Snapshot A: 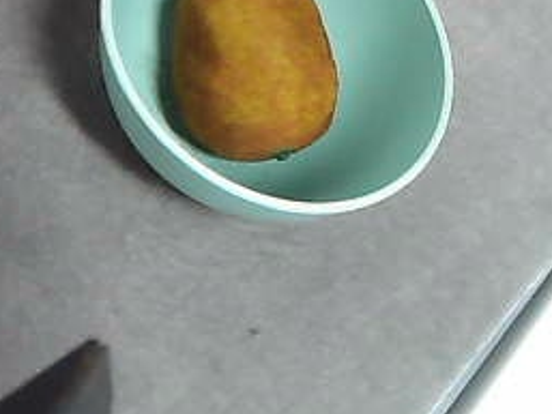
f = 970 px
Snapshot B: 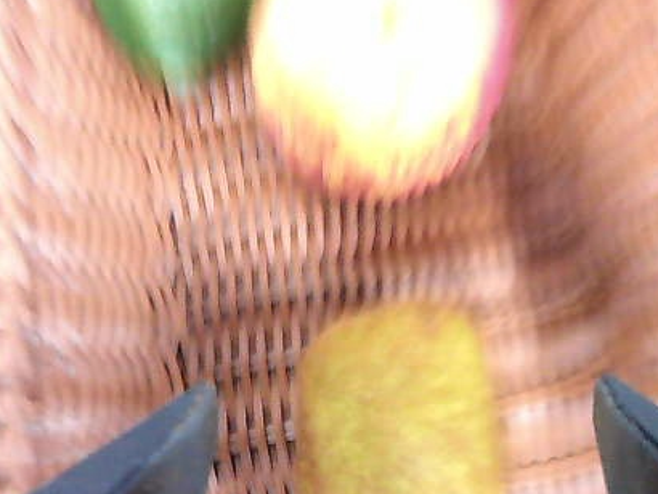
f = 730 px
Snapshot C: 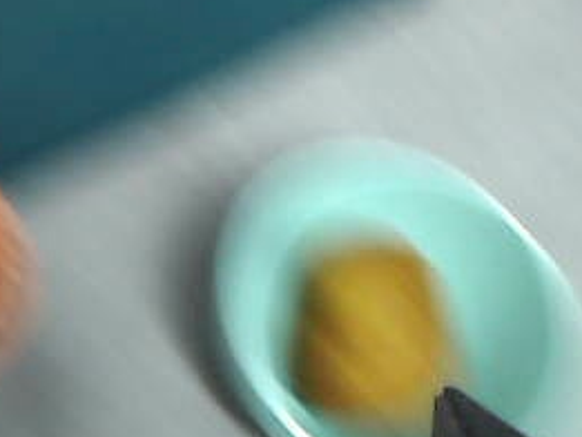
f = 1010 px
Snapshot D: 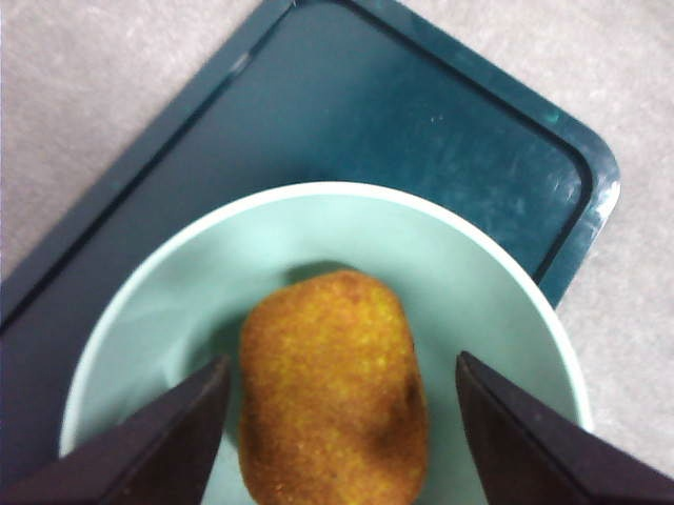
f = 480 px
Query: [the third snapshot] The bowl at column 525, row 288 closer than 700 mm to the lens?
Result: Yes
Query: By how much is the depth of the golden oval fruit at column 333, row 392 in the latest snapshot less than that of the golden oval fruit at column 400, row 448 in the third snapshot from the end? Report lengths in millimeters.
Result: 55
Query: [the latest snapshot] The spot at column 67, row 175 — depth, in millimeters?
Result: 179
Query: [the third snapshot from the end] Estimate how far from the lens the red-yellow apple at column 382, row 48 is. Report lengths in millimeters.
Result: 184
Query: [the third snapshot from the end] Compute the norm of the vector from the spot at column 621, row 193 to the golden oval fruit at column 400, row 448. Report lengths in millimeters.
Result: 103
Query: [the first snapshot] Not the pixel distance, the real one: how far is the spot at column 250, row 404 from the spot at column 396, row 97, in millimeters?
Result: 117
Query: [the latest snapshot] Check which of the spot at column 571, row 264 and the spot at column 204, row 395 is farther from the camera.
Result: spot at column 571, row 264
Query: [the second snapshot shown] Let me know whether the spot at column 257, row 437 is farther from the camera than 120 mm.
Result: Yes
